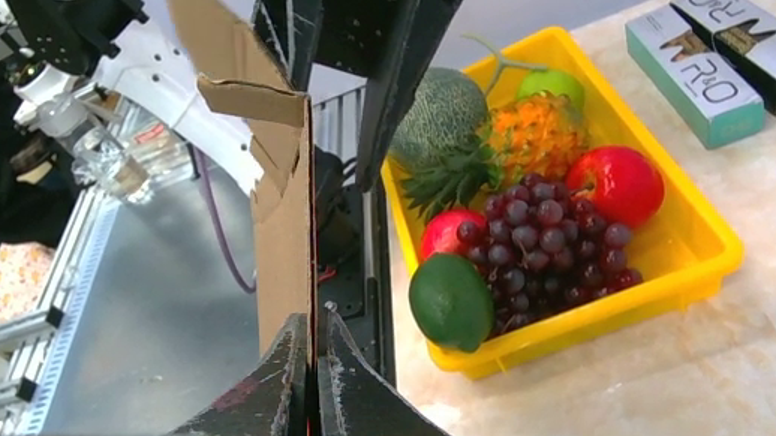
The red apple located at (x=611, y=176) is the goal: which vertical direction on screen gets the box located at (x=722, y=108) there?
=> down
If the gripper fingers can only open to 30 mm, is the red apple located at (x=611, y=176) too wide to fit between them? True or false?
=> true
